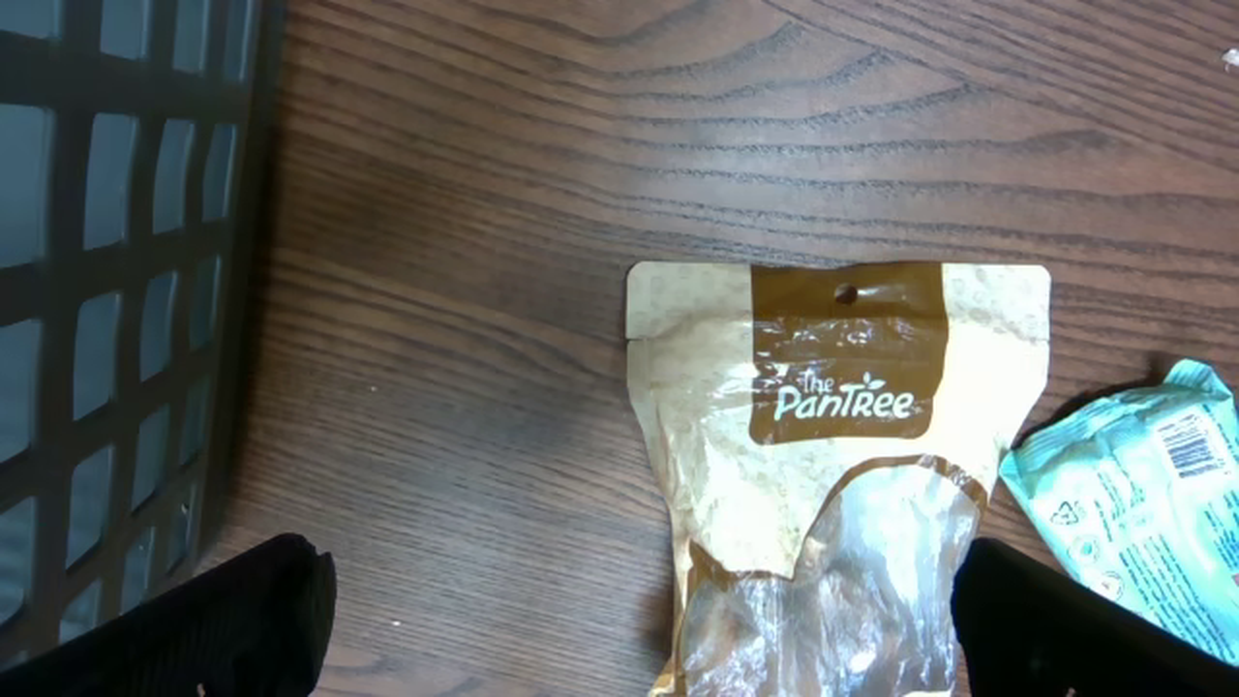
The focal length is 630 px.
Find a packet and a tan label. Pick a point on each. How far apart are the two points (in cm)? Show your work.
Packet: at (837, 386), depth ≈ 21.8 cm
Tan label: at (848, 322), depth ≈ 21.5 cm
Gap in the image plane ≈ 2.2 cm
Depth gap = 21.8 - 21.5 = 0.3 cm
Straight-line distance = √(gap in the image plane² + depth gap²) = √(2.2² + 0.3²) = 2.2 cm
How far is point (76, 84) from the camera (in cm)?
10.6
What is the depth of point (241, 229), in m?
0.20
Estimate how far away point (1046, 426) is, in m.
0.24
